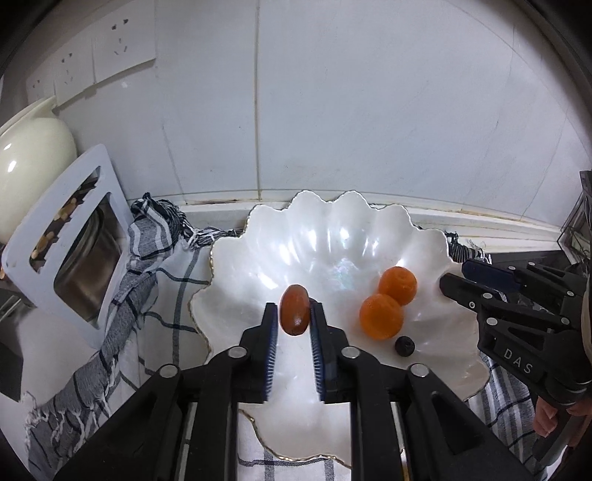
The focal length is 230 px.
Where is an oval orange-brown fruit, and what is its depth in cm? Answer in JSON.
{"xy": [294, 309], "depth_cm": 11.5}
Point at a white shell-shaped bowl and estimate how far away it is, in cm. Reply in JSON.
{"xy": [333, 229], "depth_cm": 27.8}
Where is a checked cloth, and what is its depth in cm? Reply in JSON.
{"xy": [148, 296], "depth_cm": 21.9}
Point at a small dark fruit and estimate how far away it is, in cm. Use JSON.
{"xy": [404, 345], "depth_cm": 19.6}
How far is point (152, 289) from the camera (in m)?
0.226
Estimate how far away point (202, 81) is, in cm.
17.2
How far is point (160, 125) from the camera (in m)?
0.201
